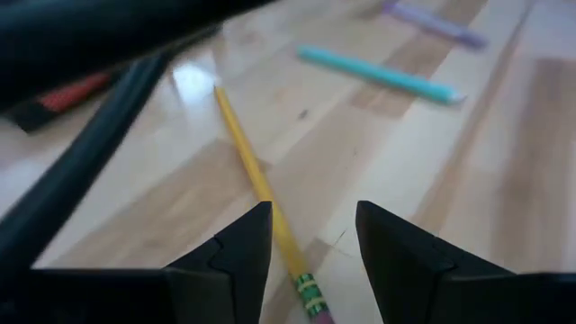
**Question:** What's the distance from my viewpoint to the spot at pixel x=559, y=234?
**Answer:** 121 millimetres.

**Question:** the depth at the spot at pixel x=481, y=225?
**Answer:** About 127 millimetres from the camera.

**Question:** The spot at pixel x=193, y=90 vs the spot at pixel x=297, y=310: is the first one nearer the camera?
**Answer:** nope

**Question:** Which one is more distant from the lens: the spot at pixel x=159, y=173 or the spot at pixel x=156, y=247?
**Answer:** The spot at pixel x=159, y=173 is the farther one.

